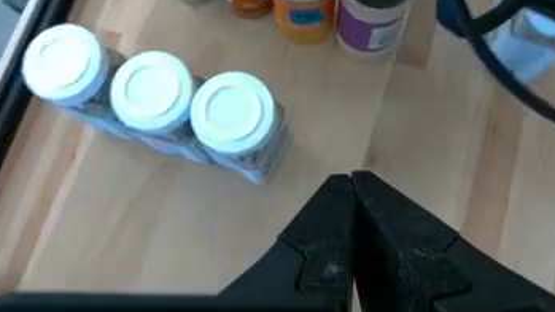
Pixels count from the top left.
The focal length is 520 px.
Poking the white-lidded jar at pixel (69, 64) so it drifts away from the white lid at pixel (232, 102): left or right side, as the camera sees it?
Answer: right
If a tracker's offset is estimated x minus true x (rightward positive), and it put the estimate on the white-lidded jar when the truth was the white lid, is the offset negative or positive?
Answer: negative
